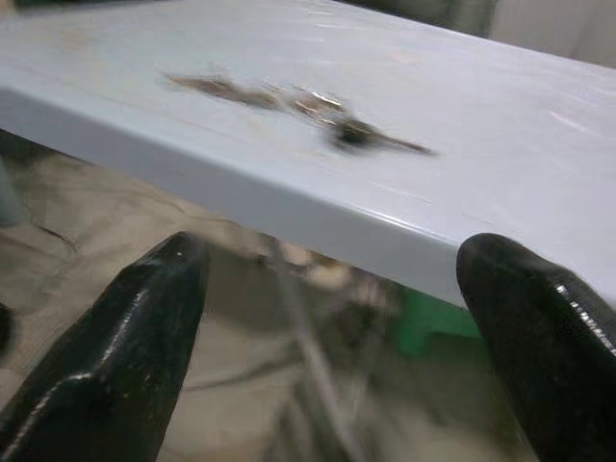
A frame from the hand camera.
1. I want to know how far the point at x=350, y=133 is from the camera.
295 mm
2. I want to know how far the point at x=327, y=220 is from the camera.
245 mm
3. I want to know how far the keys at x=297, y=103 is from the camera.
329 mm
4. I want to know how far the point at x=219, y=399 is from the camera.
886 mm
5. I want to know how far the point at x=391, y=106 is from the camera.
362 mm
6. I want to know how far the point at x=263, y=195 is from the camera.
254 mm
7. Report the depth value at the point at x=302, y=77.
392 mm
